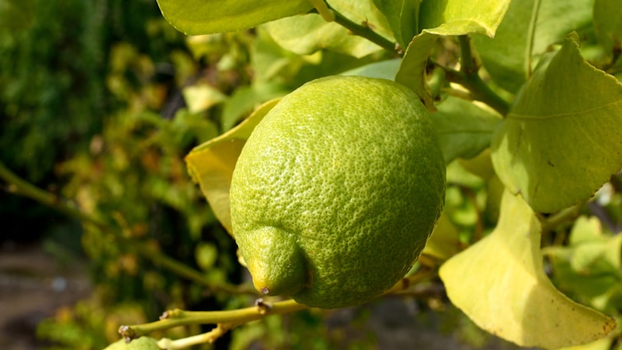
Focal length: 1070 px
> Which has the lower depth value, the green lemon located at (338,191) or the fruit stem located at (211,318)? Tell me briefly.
Pretty sure it's the green lemon.
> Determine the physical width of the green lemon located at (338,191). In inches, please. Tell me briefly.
Around 2.8 inches across.
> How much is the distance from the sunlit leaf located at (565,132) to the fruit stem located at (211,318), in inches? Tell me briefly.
It comes to 5.3 inches.
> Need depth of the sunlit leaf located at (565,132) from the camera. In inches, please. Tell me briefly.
13.9 inches, roughly.
